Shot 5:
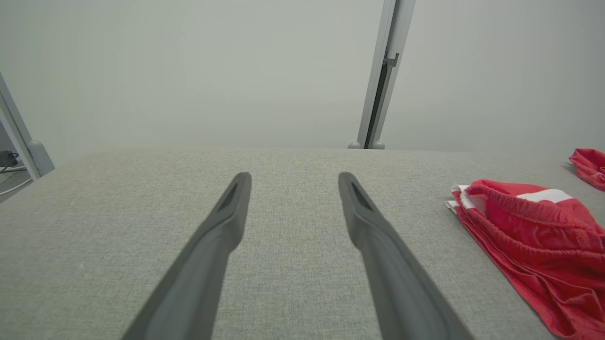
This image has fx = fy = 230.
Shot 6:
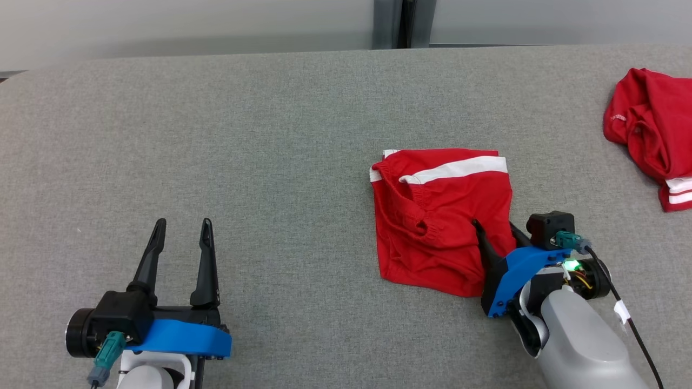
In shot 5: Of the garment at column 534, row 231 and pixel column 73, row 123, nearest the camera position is the garment at column 534, row 231.
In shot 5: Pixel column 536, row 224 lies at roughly 19.3 cm from the camera.
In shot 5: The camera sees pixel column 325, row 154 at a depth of 38.3 cm.
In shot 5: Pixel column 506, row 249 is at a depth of 20.0 cm.
